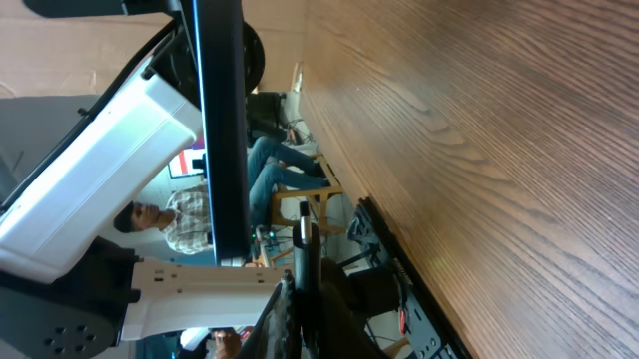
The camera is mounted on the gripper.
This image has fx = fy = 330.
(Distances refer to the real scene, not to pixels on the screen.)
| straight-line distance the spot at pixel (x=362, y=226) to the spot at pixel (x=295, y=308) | 478 mm |
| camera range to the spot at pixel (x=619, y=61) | 215 mm |
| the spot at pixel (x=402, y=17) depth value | 417 mm |
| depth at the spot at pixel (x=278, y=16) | 712 mm |
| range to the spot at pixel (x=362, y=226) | 543 mm |
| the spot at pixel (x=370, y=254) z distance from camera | 495 mm |
